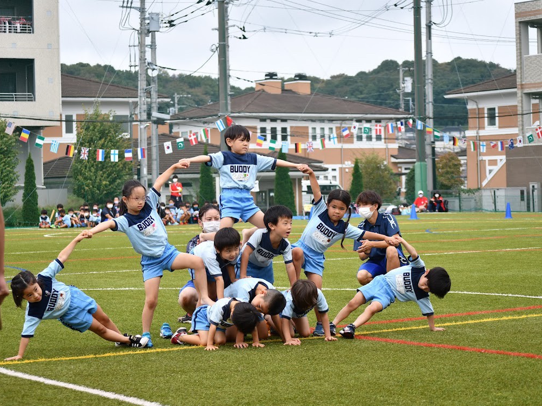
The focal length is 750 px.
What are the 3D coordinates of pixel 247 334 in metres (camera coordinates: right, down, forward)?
(-0.24, 1.35, 7.77)

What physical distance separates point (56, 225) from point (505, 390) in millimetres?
30769

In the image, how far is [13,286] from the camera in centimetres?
680

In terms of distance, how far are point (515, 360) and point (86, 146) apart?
44.5 m

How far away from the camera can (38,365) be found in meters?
6.53

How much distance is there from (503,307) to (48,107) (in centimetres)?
3935

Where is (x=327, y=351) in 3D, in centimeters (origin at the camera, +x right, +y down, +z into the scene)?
(52, 135, 686)

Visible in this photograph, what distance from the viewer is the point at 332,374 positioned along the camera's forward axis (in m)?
5.84

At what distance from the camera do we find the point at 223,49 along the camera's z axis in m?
32.7

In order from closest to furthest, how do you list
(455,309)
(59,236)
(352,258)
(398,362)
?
(398,362) < (455,309) < (352,258) < (59,236)

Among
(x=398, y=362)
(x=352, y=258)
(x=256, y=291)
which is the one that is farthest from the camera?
(x=352, y=258)

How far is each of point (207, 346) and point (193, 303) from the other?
160 centimetres

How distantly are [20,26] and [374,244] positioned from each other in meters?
40.1

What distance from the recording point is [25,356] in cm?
706

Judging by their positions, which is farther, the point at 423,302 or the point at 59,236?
the point at 59,236

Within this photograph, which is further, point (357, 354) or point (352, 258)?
point (352, 258)

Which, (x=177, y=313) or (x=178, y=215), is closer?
(x=177, y=313)

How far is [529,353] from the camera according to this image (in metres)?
6.33

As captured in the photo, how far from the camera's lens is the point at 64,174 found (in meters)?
55.7

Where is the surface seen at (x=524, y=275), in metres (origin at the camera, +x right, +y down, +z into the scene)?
(4.20, 1.20, 12.42)

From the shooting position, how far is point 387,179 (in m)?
64.1

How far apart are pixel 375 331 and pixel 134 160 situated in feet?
147

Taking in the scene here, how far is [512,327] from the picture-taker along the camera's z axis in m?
7.71
